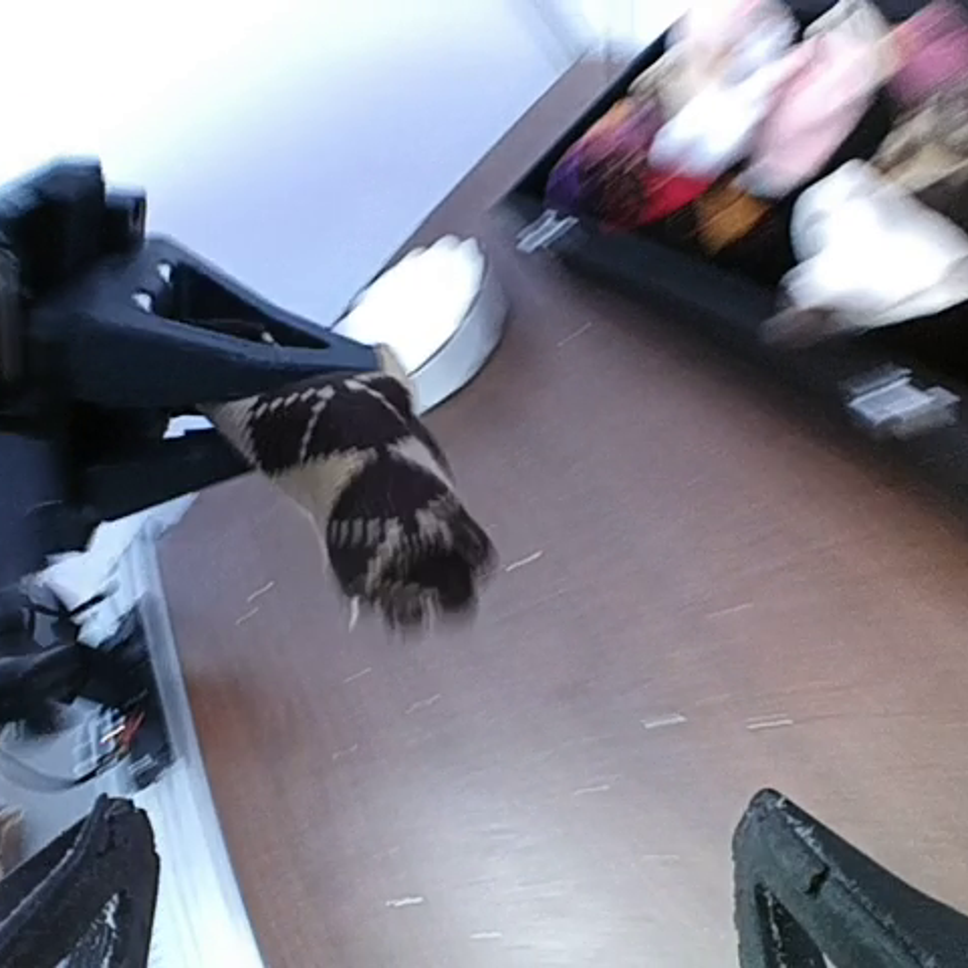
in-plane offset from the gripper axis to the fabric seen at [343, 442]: 0.020 m to the left / 0.036 m up
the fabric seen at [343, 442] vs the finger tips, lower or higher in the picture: higher
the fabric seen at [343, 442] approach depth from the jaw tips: 0.072 m
